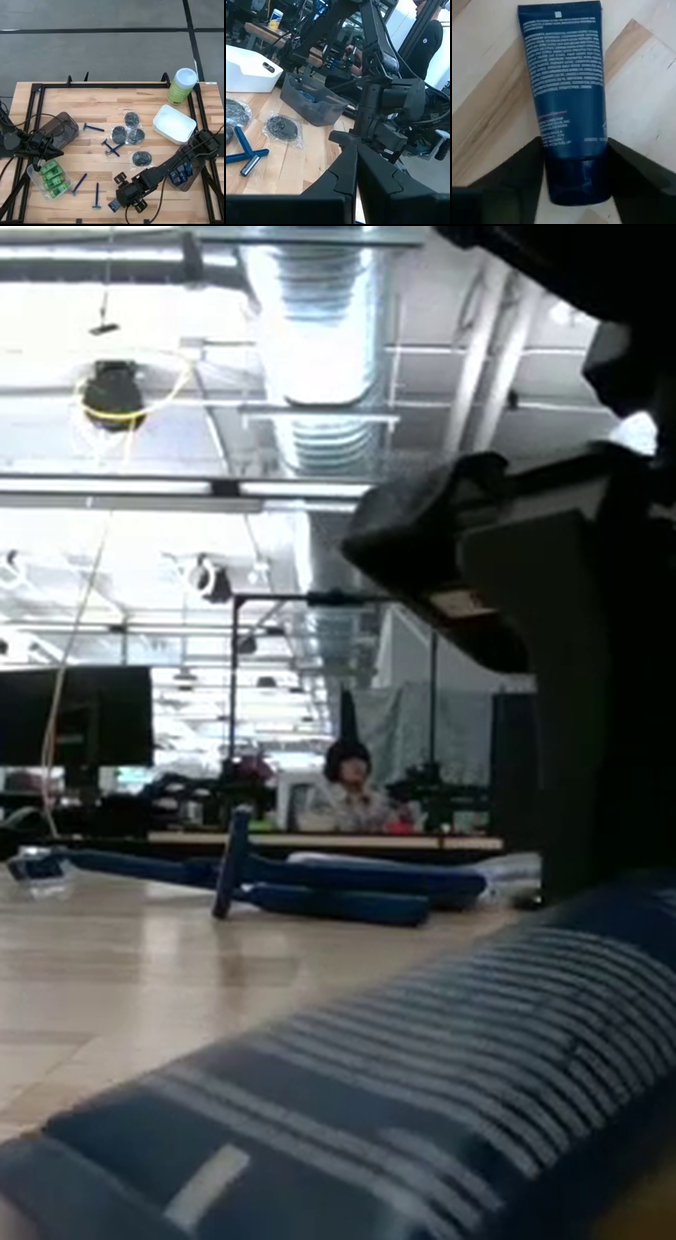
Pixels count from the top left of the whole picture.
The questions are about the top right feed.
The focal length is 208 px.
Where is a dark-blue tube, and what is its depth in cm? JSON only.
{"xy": [564, 90], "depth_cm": 8.8}
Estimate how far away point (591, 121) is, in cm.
8.8
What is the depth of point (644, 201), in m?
0.07
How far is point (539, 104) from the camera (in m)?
0.09
